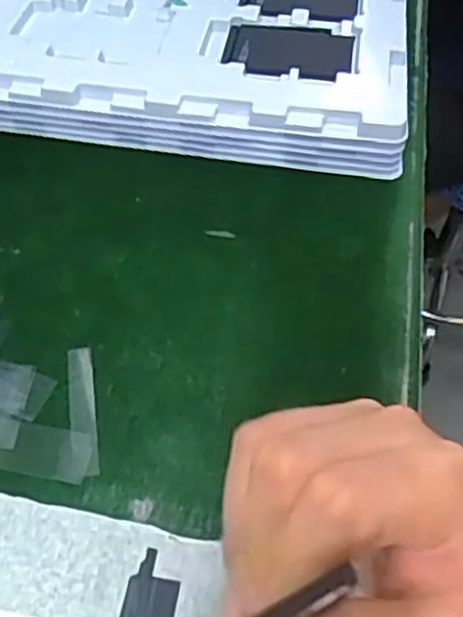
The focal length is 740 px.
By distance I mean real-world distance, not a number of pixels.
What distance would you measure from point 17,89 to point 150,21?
0.362 feet

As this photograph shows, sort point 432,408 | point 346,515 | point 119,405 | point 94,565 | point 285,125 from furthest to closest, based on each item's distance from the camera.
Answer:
point 432,408, point 285,125, point 119,405, point 94,565, point 346,515

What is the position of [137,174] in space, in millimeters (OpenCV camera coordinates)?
(-55, -78, 426)

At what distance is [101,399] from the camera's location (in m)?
0.332

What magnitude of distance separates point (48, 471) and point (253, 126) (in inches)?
8.54

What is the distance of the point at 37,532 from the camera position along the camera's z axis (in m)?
0.296

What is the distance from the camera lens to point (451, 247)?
4.011 feet

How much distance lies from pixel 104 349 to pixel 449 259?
0.974 m

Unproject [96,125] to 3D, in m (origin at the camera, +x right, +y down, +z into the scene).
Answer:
(-0.079, -0.108, 0.429)

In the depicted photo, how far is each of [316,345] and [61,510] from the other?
136 mm

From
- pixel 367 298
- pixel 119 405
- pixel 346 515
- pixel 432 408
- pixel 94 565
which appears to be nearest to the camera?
pixel 346 515

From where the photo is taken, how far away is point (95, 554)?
29.1cm

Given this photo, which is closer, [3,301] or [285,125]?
[3,301]

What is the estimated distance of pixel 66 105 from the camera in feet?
1.386

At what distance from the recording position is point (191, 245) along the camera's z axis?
15.33 inches

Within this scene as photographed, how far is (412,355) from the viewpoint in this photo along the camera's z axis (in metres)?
0.354

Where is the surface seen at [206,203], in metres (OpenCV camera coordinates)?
(-0.014, -0.058, 0.409)

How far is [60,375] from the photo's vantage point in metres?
0.339

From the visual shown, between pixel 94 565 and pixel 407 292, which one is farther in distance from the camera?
pixel 407 292

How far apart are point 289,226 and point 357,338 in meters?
0.078

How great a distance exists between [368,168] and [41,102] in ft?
0.636

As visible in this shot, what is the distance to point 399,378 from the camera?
1.131 ft

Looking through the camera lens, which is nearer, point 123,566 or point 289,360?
point 123,566
